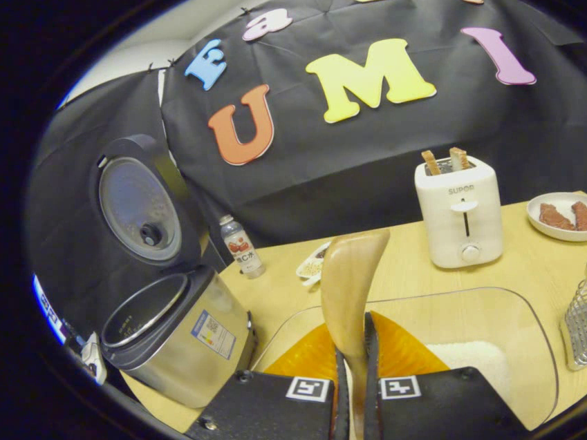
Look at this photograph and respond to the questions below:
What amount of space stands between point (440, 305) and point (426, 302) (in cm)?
2.4

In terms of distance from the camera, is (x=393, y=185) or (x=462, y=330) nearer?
(x=462, y=330)

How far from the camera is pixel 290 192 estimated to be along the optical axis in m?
0.795

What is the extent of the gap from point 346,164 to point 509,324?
646 mm

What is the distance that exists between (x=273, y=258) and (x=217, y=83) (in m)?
0.898

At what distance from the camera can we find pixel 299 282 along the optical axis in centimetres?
49.6

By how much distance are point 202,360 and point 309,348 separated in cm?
18.3

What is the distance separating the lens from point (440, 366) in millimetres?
59

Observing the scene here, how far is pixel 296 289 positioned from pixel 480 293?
1.196 feet

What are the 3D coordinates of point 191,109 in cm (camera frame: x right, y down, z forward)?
(-53.4, -58.5, 85.5)

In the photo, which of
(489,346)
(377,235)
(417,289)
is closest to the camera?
(377,235)

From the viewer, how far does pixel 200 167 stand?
0.911 m

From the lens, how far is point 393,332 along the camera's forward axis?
0.098 metres

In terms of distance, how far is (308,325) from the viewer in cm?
33.2

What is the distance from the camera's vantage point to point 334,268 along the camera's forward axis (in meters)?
0.093

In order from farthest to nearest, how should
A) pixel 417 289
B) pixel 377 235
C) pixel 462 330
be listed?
pixel 417 289 > pixel 462 330 > pixel 377 235

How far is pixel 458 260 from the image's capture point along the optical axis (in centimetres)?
27.7

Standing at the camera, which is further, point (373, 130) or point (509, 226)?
point (373, 130)

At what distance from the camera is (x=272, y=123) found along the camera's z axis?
2.472 feet

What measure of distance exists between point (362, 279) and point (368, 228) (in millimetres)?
674

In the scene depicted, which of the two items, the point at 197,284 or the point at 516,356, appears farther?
the point at 197,284

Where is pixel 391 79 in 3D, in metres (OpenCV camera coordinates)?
(0.264, -0.515, 0.517)

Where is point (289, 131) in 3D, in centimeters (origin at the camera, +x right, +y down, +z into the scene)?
(-3.1, -35.3, 73.6)
